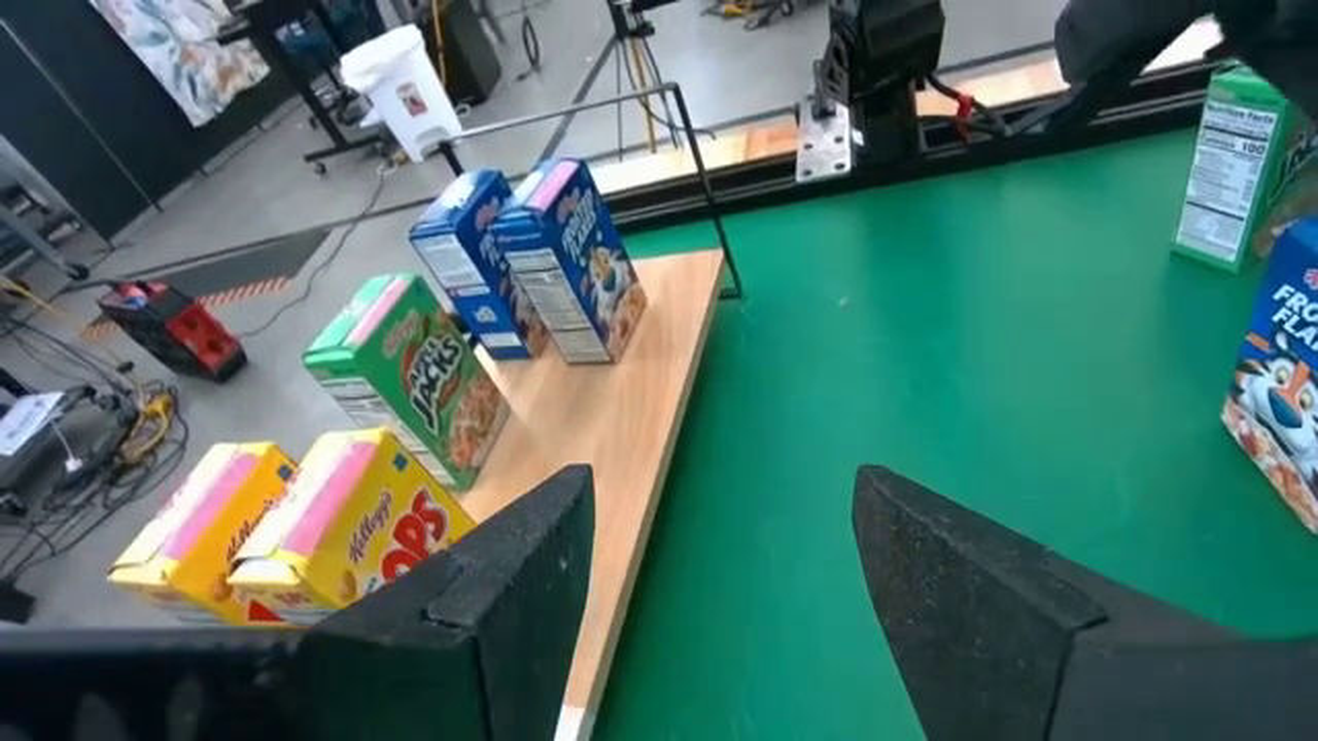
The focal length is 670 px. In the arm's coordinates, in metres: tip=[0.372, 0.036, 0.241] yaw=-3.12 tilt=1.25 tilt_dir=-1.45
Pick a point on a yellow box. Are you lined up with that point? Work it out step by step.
Yellow box: pixel (171, 567)
Where the gripper would land if lowered vertically: below the image
Gap right in the image ~ -0.242 m
Gap up in the image ~ 0.085 m
Image right, in the arm's axes = (cos(yaw), sin(yaw)) = (cos(-3.12), sin(-3.12)) = (-1.000, -0.022)
Image up, in the arm's axes = (-sin(yaw), cos(yaw)) = (0.022, -1.000)
Move = gap right * image right + gap up * image up = -0.242 * (-1.000, -0.022) + 0.085 * (0.022, -1.000) = (0.244, -0.080) m
Goal = tip + move = (0.372, 0.036) + (0.244, -0.080) = (0.616, -0.044) m
Length of the move = sqrt(0.244**2 + (-0.080)**2) = 0.257 m
Lined up (within 0.02 m)? 0.257 >= 0.02, so no
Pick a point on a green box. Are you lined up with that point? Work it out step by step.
Green box: pixel (392, 361)
Where the gripper would land if lowered vertically: below the image
Gap right in the image ~ -0.199 m
Gap up in the image ~ 0.223 m
Image right, in the arm's axes = (cos(yaw), sin(yaw)) = (cos(-3.12), sin(-3.12)) = (-1.000, -0.022)
Image up, in the arm's axes = (-sin(yaw), cos(yaw)) = (0.022, -1.000)
Move = gap right * image right + gap up * image up = -0.199 * (-1.000, -0.022) + 0.223 * (0.022, -1.000) = (0.204, -0.219) m
Goal = tip + move = (0.372, 0.036) + (0.204, -0.219) = (0.576, -0.183) m
Length of the move = sqrt(0.204**2 + (-0.219)**2) = 0.299 m
Lined up (within 0.02 m)? 0.299 >= 0.02, so no
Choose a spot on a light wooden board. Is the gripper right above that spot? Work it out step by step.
Light wooden board: pixel (598, 412)
Where the gripper would land if lowered vertically: below the image
Gap right in the image ~ -0.117 m
Gap up in the image ~ 0.254 m
Image right, in the arm's axes = (cos(yaw), sin(yaw)) = (cos(-3.12), sin(-3.12)) = (-1.000, -0.022)
Image up, in the arm's axes = (-sin(yaw), cos(yaw)) = (0.022, -1.000)
Move = gap right * image right + gap up * image up = -0.117 * (-1.000, -0.022) + 0.254 * (0.022, -1.000) = (0.123, -0.251) m
Goal = tip + move = (0.372, 0.036) + (0.123, -0.251) = (0.495, -0.215) m
Length of the move = sqrt(0.123**2 + (-0.251)**2) = 0.280 m
Lined up (within 0.02 m)? 0.280 >= 0.02, so no
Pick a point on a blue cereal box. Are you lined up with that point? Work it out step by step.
Blue cereal box: pixel (449, 235)
Where the gripper would land if lowered vertically: below the image
Gap right in the image ~ -0.178 m
Gap up in the image ~ 0.320 m
Image right, in the arm's axes = (cos(yaw), sin(yaw)) = (cos(-3.12), sin(-3.12)) = (-1.000, -0.022)
Image up, in the arm's axes = (-sin(yaw), cos(yaw)) = (0.022, -1.000)
Move = gap right * image right + gap up * image up = -0.178 * (-1.000, -0.022) + 0.320 * (0.022, -1.000) = (0.185, -0.316) m
Goal = tip + move = (0.372, 0.036) + (0.185, -0.316) = (0.557, -0.280) m
Length of the move = sqrt(0.185**2 + (-0.316)**2) = 0.366 m
Lined up (within 0.02 m)? 0.366 >= 0.02, so no
